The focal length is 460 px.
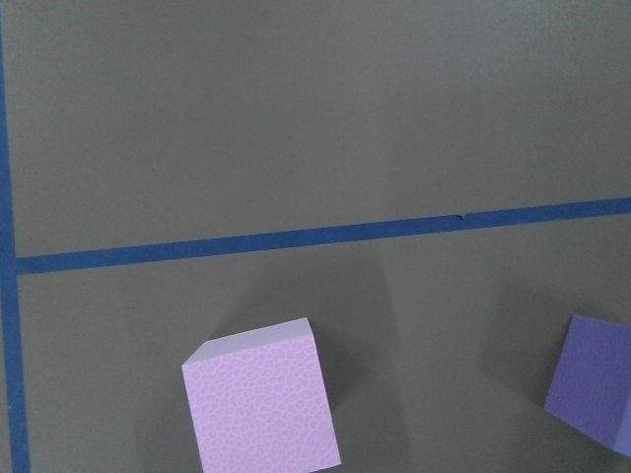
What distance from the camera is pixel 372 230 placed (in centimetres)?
27.9

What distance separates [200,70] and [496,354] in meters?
0.250

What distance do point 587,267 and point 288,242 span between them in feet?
0.615

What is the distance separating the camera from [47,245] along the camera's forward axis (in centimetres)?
26.6

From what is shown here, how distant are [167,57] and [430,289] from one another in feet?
0.697

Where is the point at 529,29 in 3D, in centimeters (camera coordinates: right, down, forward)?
(13.7, -13.4, 29.2)

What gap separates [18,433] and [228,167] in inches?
7.68

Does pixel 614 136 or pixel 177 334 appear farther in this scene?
pixel 614 136

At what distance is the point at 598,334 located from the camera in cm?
25.7

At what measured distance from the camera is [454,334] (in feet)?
0.916

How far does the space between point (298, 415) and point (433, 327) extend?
111 mm

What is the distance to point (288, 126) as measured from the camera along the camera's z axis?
0.915 feet

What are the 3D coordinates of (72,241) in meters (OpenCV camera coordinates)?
(-0.142, 0.002, 0.267)

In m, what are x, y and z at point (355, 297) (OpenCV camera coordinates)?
(0.024, 0.035, 0.277)

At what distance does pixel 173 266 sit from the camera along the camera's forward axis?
0.887ft

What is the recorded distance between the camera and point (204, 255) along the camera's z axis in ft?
0.892

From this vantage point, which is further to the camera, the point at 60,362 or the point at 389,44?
the point at 389,44

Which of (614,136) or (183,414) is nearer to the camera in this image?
(183,414)

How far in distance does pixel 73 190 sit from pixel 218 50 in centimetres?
12.0

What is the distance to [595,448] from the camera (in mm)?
282

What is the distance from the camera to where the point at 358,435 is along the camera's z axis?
10.74 inches
